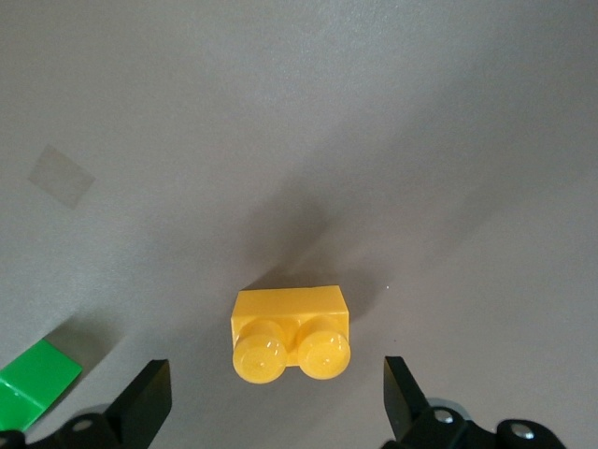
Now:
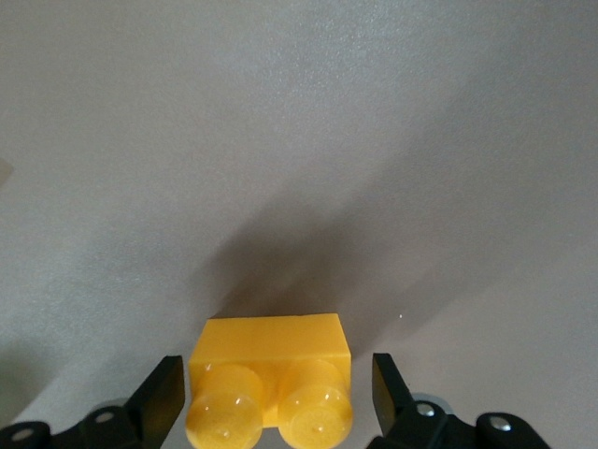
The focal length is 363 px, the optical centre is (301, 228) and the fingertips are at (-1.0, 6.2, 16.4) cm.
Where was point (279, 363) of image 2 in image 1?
[296, 319]
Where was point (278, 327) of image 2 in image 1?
[294, 295]
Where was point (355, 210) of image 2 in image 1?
[350, 198]
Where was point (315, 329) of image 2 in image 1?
[322, 296]
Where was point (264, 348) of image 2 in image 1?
[285, 309]
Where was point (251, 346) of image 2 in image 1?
[275, 308]
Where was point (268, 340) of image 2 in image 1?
[287, 303]
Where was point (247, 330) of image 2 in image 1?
[270, 297]
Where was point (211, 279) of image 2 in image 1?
[241, 259]
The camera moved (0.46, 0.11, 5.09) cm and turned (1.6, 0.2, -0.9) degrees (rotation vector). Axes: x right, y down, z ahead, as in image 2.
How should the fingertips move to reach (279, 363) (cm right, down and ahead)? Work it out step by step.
Match in image 1: (296, 319)
Lens distortion: small
Corrected for the turn = (296, 319) rotated by (-1.6, -0.2, 0.9) degrees = (293, 330)
Disparity in y = 330 - 363 = -33 px
Pixels from centre = 330 - 228 = 102 px
Depth = (focal length × move down - pixels from centre × move ahead) / disparity = (363 × 0.11 - 102 × 5.09) / (-33) = (39.93 - 519.18) / (-33) = -479.25 / (-33) = 14.5 cm
Right of the camera = (x - centre x) × depth / focal length = (279 - 301) × 14.5 / 363 = -0.9 cm
Down from the camera = (y - centre y) × depth / focal length = (363 - 228) × 14.5 / 363 = 5.4 cm
From the fingertips = (right, down, depth) - fingertips = (-0.9, 5.4, 14.5) - (-1.0, 6.2, 16.4) = (0.1, -0.8, -1.9) cm
Between the fingers? yes
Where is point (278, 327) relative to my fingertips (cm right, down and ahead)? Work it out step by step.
Match in image 1: (294, 295)
Lens distortion: small
Corrected for the turn = (294, 295) rotated by (-1.6, -0.2, 0.9) degrees = (292, 305)
Disparity in y = 305 - 327 = -22 px
Pixels from centre = 305 - 228 = 77 px
Depth = (focal length × move down - pixels from centre × move ahead) / disparity = (363 × 0.11 - 77 × 5.09) / (-22) = (39.93 - 391.93) / (-22) = -352 / (-22) = 16.0 cm
Right of the camera = (x - centre x) × depth / focal length = (278 - 301) × 16.0 / 363 = -1.0 cm
Down from the camera = (y - centre y) × depth / focal length = (327 - 228) × 16.0 / 363 = 4.4 cm
From the fingertips = (right, down, depth) - fingertips = (-1.0, 4.4, 16.0) - (-1.0, 6.2, 16.4) = (0.0, -1.8, -0.4) cm
Between the fingers? no
